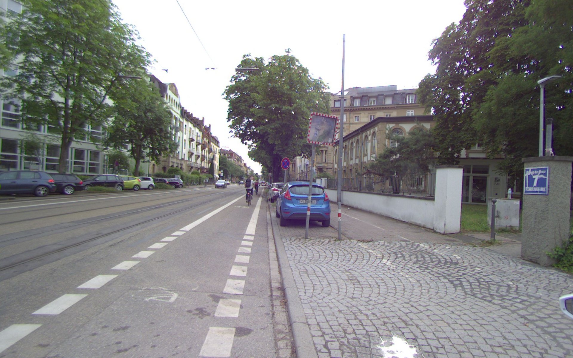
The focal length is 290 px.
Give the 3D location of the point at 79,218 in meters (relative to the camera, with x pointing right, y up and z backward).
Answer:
(-6.16, -1.05, -8.66)

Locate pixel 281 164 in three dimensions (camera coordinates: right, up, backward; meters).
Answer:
(-0.36, 0.82, -15.15)

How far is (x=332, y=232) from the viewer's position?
845 cm

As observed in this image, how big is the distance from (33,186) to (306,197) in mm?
17777

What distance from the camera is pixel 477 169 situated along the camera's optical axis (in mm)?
27052

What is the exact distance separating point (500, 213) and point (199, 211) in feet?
34.8

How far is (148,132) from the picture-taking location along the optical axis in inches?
1382

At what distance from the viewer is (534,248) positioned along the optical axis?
5.56 m

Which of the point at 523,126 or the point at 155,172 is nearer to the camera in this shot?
the point at 523,126

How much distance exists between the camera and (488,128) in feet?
56.3

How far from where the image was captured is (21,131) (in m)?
28.0

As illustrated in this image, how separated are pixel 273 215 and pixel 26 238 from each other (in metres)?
7.87

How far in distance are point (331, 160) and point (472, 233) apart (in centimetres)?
4159

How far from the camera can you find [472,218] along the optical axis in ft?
36.3

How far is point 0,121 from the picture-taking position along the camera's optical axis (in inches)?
1093

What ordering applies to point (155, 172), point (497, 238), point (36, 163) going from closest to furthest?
point (497, 238) < point (36, 163) < point (155, 172)

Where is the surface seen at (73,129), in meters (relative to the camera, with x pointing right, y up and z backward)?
(-18.12, 4.17, -24.75)

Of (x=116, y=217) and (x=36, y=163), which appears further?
(x=36, y=163)

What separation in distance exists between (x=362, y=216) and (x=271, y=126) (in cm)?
750

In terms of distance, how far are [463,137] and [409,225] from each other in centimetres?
1187

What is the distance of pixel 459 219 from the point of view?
10.4 m

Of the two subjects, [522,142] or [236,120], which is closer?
[522,142]

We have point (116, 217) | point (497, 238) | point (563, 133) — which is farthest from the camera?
point (563, 133)
